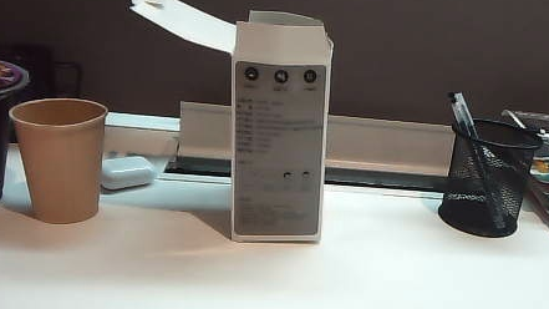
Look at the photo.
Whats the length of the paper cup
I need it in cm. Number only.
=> 11.0
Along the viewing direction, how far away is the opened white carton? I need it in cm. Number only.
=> 46.4
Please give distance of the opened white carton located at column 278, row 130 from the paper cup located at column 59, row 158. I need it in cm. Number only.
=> 18.1
